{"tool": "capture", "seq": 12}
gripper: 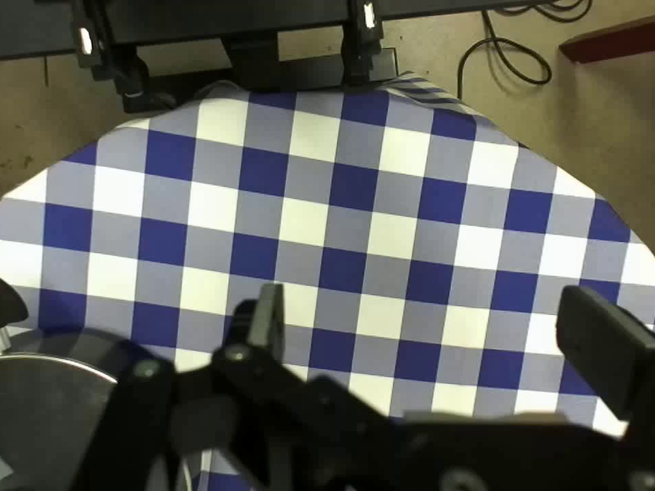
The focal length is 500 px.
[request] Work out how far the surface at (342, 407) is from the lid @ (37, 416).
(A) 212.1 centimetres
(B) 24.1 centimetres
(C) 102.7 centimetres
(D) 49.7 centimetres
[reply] D
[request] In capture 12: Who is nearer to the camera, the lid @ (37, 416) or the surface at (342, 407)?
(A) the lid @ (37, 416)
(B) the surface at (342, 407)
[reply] B
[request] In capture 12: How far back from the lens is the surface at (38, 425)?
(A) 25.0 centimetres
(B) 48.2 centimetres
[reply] B
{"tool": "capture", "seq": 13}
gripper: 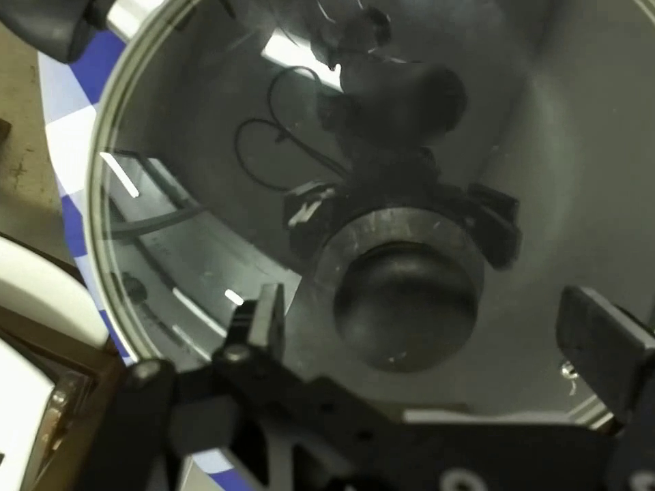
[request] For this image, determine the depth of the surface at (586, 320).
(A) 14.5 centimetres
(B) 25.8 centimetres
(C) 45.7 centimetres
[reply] A
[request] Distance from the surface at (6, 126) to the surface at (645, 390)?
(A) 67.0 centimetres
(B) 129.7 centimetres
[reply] B
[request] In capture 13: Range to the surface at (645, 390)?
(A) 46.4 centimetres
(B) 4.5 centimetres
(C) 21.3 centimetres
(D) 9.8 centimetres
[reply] D
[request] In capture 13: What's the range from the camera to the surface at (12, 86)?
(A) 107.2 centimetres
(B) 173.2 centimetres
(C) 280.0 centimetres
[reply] A
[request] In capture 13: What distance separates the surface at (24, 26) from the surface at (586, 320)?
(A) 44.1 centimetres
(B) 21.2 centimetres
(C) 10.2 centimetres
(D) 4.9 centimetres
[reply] B
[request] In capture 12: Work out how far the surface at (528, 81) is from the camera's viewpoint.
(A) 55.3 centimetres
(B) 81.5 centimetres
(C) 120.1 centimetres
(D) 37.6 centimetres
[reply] C
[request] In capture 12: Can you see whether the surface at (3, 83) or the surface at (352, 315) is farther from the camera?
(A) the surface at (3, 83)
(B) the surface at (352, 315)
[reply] A
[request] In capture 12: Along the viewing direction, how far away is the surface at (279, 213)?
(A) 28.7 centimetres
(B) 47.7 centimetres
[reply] B
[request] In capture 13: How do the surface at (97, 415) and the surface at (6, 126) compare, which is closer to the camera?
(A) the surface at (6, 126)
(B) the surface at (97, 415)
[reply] B
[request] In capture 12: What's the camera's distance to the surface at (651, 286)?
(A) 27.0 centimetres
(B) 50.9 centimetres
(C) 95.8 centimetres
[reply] B
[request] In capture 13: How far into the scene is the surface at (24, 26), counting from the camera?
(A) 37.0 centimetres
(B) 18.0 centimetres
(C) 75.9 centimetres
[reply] B
